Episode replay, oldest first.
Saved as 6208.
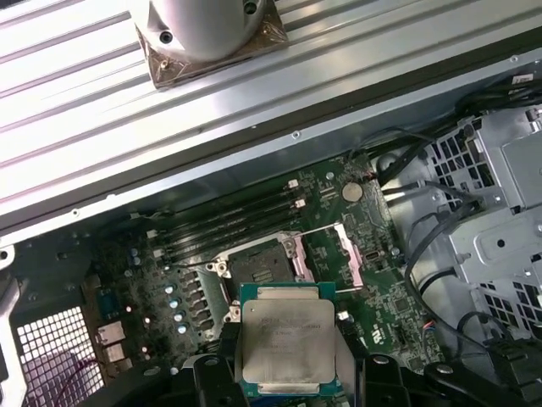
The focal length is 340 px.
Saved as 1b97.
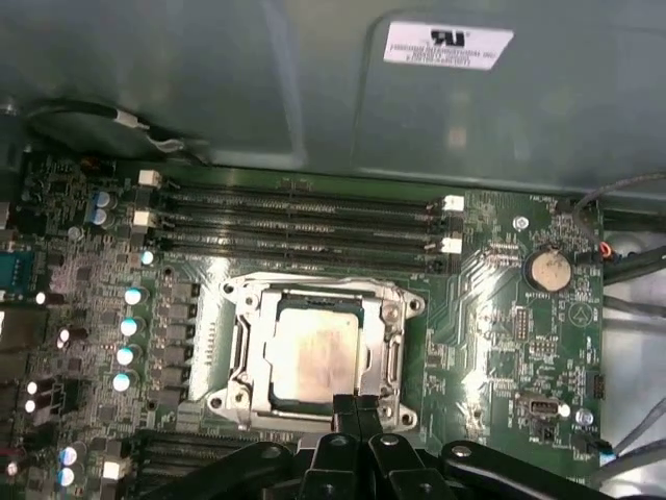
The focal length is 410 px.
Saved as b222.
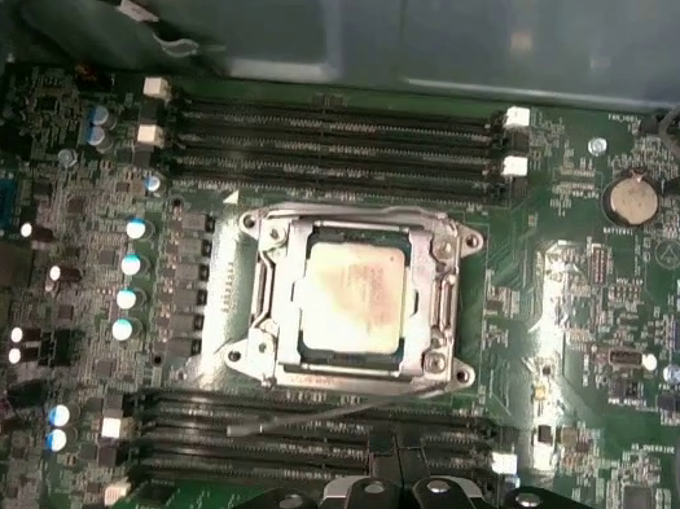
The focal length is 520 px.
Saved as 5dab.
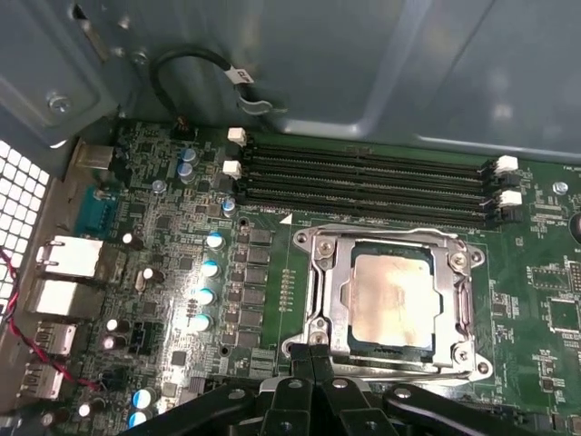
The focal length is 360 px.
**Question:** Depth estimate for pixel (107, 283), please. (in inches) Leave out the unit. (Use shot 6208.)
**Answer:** 13.3

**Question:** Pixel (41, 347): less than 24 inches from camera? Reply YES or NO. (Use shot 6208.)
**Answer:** YES

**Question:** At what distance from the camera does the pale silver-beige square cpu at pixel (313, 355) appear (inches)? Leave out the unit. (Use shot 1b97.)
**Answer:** 7.7

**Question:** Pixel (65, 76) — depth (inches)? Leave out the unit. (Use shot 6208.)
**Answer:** 15.1

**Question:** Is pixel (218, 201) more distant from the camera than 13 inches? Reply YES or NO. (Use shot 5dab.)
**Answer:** NO

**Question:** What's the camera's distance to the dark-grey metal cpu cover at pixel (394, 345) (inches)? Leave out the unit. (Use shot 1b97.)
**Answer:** 7.8

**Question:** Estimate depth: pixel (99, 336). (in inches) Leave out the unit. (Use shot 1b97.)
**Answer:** 8.1

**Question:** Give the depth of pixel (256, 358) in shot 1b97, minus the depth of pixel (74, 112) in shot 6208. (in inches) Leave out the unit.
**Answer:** -7.2

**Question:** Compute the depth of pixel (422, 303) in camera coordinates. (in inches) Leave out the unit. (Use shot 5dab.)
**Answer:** 6.9

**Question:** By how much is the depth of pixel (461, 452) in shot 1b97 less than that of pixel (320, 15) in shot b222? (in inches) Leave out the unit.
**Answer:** 2.9

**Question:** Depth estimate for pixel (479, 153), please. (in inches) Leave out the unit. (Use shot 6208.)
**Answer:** 10.7

